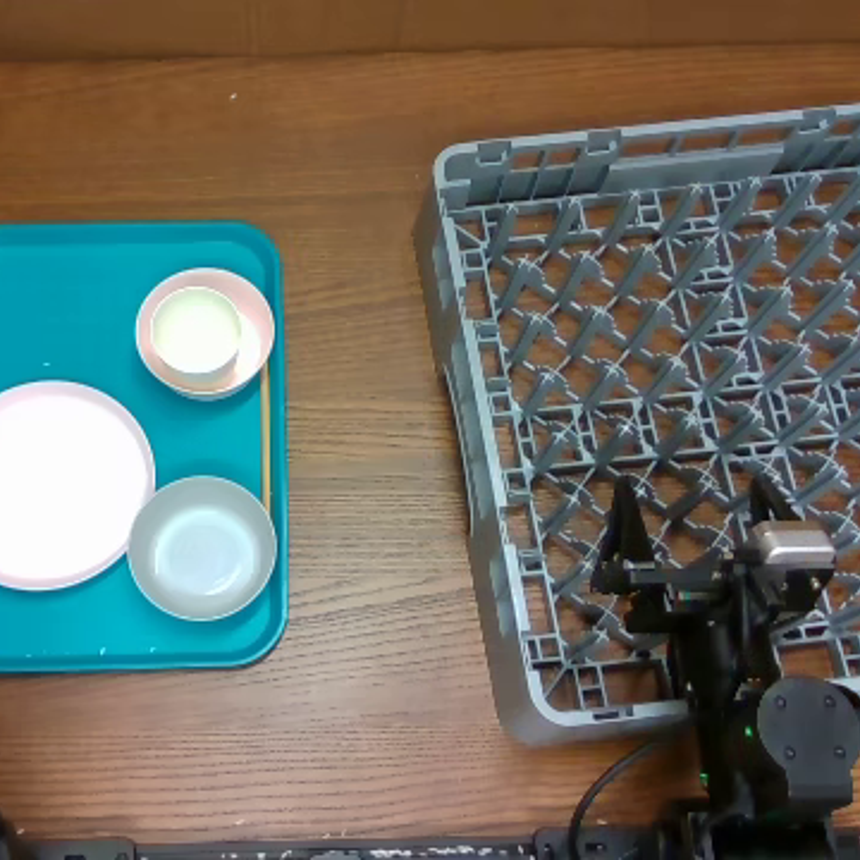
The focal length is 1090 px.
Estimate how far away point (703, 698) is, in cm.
68.6
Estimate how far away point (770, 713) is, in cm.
59.1
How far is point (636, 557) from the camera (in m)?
0.69
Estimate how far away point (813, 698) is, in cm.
59.3
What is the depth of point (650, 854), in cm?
72.0
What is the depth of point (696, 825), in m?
0.65
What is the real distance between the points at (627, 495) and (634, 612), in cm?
7.8
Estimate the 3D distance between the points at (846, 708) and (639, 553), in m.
0.15
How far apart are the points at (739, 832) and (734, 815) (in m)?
0.02
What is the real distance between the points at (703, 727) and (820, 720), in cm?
9.5
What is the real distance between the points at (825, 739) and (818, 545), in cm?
15.7
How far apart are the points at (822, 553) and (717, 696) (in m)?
0.12
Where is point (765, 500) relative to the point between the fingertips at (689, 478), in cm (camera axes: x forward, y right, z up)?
-0.3, 5.2, -1.5
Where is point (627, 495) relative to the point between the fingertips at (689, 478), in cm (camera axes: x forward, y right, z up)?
-1.9, -4.9, -1.0
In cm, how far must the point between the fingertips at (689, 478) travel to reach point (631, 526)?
7.2
